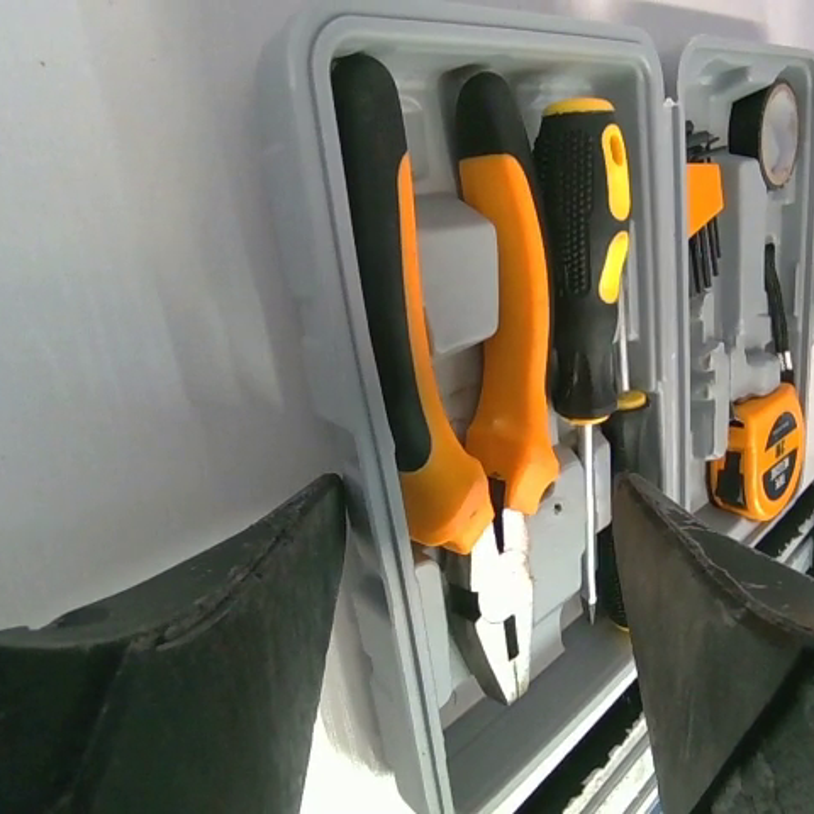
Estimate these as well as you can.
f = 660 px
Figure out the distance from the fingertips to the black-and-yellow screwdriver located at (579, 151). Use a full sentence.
Right now, the black-and-yellow screwdriver located at (579, 151) is 3.3 in from the gripper tips.
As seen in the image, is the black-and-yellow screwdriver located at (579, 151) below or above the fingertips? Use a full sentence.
The black-and-yellow screwdriver located at (579, 151) appears above the fingertips in the image.
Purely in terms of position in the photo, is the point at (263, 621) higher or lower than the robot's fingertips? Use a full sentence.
The point at (263, 621) is lower in the photo.
